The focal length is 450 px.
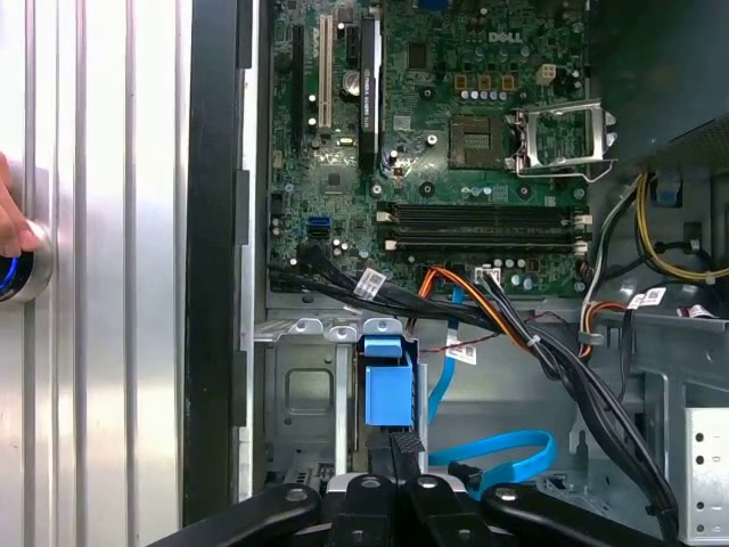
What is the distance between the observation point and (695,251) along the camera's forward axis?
0.353m

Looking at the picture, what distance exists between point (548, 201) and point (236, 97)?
0.831 ft

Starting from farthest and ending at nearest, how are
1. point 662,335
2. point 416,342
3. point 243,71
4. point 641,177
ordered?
point 641,177 > point 662,335 > point 416,342 > point 243,71

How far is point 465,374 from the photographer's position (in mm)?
361

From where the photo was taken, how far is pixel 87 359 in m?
0.356

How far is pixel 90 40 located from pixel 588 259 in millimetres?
437

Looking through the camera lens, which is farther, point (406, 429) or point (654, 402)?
point (654, 402)

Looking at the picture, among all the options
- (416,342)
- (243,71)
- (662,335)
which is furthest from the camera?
(662,335)

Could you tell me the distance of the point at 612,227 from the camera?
1.118ft

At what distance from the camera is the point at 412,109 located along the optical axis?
0.347 m

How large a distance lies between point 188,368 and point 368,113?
18.2cm

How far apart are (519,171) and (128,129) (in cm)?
31.2

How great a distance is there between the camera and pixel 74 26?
1.195 ft

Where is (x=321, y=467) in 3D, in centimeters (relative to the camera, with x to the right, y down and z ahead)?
(-3.0, 14.3, 34.0)

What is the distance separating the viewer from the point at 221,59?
0.186 metres

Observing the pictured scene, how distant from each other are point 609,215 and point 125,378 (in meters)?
0.398

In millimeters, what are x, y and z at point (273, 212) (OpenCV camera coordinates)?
(-64, -49, 332)

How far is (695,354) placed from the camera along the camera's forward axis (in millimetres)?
238

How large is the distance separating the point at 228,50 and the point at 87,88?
0.250 m

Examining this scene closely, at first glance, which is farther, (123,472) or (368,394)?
(123,472)

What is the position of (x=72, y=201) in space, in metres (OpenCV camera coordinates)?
(-0.233, -0.062, 0.360)

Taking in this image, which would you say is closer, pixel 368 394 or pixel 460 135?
pixel 368 394

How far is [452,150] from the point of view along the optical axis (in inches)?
13.60
